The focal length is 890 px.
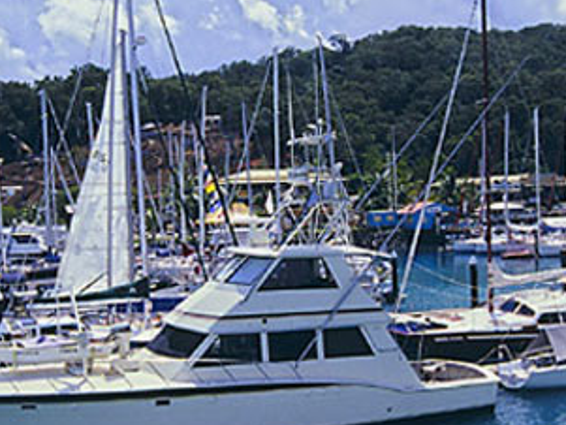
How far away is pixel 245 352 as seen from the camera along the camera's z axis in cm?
2057

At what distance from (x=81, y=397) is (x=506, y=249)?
58398 millimetres

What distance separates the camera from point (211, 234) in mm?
61510

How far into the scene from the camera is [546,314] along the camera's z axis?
1101 inches

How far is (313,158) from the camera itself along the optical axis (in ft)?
223

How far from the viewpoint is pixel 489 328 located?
2800 cm

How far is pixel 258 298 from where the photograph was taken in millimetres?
20814

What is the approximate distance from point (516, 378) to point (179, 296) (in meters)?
18.7

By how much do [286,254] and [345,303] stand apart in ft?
5.97

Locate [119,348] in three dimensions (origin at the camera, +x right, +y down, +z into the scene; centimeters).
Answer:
(-406, 339, 2245)

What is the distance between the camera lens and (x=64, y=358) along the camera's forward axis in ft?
68.4

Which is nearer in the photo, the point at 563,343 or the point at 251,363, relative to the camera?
the point at 251,363

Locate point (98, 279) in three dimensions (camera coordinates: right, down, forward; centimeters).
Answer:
(-642, 233, 3148)

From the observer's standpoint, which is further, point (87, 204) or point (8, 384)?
point (87, 204)

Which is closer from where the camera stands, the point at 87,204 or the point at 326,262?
the point at 326,262

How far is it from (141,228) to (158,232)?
40390 mm

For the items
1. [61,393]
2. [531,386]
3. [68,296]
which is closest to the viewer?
[61,393]

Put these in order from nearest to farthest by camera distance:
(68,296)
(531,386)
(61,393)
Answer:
(61,393) < (531,386) < (68,296)

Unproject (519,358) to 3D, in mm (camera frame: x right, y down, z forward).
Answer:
(7300, 4491, 27275)

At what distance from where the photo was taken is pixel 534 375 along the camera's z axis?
83.9 feet

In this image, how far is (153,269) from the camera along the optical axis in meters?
52.1

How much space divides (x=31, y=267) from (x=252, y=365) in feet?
131

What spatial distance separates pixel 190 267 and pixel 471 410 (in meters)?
29.0
